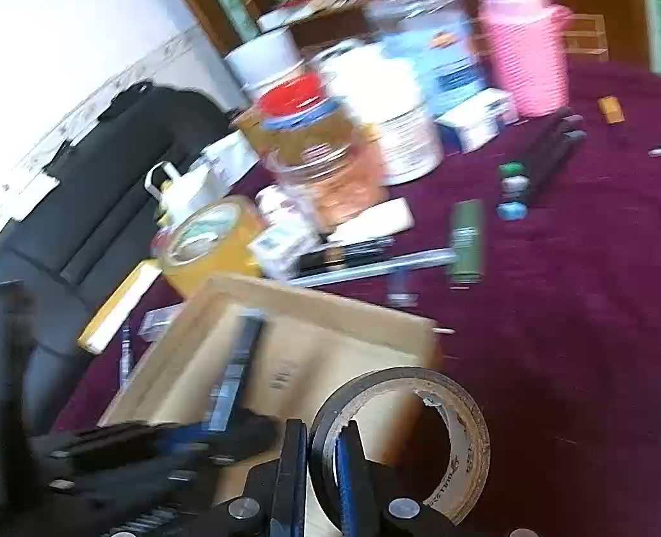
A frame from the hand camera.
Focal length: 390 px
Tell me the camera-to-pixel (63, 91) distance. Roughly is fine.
~111 cm
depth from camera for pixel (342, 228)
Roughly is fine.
~34 cm
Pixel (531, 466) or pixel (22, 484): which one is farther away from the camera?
pixel (531, 466)
